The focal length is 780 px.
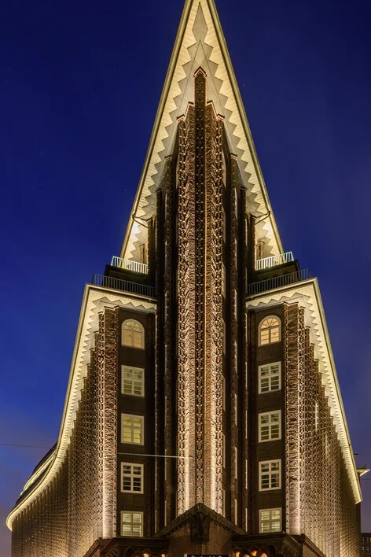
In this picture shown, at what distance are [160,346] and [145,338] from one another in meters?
1.46

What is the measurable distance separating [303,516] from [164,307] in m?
15.6

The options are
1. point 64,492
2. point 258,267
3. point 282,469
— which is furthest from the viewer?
point 64,492

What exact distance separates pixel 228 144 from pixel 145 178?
677 centimetres

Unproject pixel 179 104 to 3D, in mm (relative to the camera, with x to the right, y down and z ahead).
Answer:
(-391, -11709, 52987)

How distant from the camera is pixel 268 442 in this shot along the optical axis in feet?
157

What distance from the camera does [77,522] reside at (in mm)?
56767

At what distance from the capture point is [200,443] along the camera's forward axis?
4416cm

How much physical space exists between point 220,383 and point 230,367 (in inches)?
71.3

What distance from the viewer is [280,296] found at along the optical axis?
164 ft

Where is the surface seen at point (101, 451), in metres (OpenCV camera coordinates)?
(-5.07, 10.50, 46.94)

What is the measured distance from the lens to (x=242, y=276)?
5230 centimetres

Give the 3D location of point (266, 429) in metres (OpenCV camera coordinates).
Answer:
(5.02, 9.38, 48.15)

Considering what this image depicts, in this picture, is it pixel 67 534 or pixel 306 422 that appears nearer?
pixel 306 422

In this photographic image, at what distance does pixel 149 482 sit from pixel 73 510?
15431mm

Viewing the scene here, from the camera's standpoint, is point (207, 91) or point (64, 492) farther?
point (64, 492)

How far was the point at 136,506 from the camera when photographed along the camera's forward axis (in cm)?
4628

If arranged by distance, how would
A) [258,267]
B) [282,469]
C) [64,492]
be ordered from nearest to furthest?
[282,469] < [258,267] < [64,492]

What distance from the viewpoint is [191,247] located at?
4802 centimetres

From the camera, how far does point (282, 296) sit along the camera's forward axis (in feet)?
164

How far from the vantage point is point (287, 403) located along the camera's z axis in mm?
47631

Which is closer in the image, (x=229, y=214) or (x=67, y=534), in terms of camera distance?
(x=229, y=214)

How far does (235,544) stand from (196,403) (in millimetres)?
8116
